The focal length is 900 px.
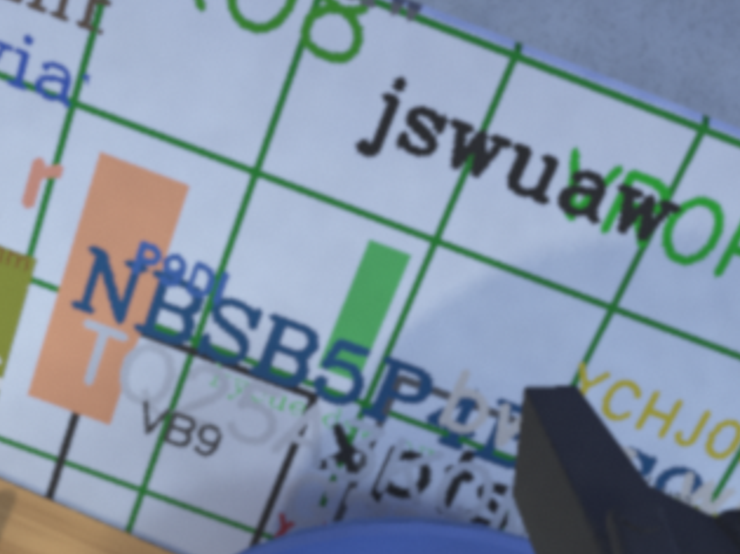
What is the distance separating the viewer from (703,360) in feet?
0.830

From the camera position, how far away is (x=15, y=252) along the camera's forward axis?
0.245 metres

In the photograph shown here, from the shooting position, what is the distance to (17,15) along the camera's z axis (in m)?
0.227

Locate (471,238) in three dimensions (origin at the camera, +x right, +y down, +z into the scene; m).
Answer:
(0.027, -0.010, 0.243)

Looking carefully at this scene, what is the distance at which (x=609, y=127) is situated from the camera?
0.772ft

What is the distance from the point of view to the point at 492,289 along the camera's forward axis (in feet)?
0.812

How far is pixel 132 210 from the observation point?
24.1cm

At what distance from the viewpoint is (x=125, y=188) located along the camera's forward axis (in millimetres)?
240

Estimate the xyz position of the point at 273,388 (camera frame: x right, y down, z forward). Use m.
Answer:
(-0.028, 0.032, 0.256)

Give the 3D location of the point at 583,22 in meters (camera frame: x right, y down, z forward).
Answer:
(0.190, -0.228, 0.818)

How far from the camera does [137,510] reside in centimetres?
26.7

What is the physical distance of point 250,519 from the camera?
0.879 feet
